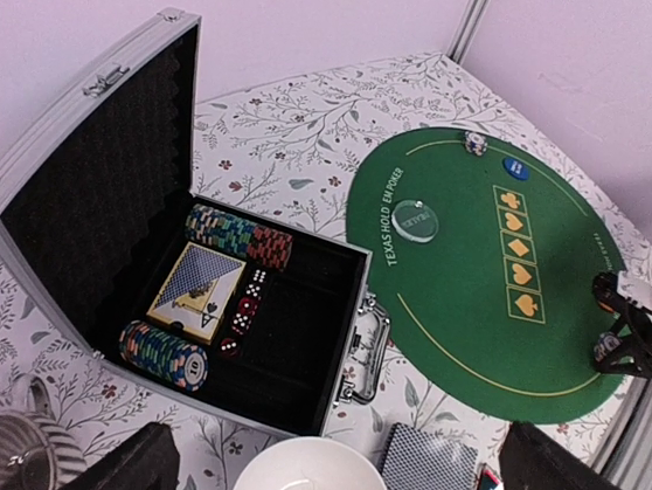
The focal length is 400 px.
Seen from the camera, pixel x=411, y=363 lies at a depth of 15.1 inches.
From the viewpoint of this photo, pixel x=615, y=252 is 21.6 inches away.
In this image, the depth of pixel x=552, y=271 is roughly 19.3 inches.
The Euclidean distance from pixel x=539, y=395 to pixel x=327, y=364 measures 9.7 inches.
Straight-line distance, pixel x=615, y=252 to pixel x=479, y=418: 16.3 inches.
